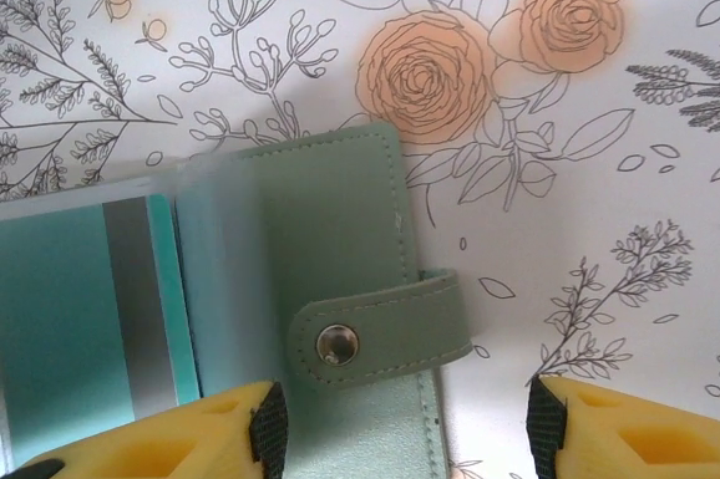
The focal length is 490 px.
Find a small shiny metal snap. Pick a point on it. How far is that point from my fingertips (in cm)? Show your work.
Where the fingertips would meet: at (408, 402), depth: about 9.3 cm
Small shiny metal snap: at (336, 345), depth: about 12.1 cm
Forward = object depth - fingertip depth = 12.1 - 9.3 = 2.8 cm
Right of the fingertips: about -1.7 cm
Down from the fingertips: about -0.4 cm
Total distance = sqrt(forward^2 + right^2 + down^2) = sqrt(2.8^2 + (-1.7)^2 + (-0.4)^2) = 3.3 cm
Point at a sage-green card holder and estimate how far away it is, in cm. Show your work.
Position in the image: (312, 297)
Edge pixels: (195, 352), (461, 304)
Size in pixels = sqrt((461 - 195)^2 + (352 - 304)^2) = 270 px
Real size: about 7.6 cm
Depth = focal length * real size / size in pixels = 490 * 7.6 / 270 = 13.8 cm
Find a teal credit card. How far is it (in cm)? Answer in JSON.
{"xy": [97, 355], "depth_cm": 13.6}
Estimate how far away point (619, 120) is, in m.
0.125
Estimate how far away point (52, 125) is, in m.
0.163
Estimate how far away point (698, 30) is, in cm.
12.1
